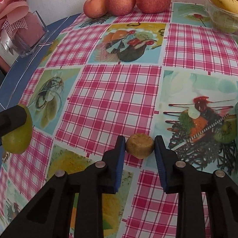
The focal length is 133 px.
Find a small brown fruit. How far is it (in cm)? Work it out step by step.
Position in the image: (140, 145)
Endpoints: (128, 138), (152, 152)
Size in the image = sqrt((152 - 128)^2 + (152 - 138)^2) = 28 px
Real size: about 2.5 cm
Distance from the camera = focal length * real size / size in the image = 133 * 2.5 / 28 = 11.9 cm
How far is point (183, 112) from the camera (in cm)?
13.7
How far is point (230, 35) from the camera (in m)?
0.17
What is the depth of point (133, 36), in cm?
20.4
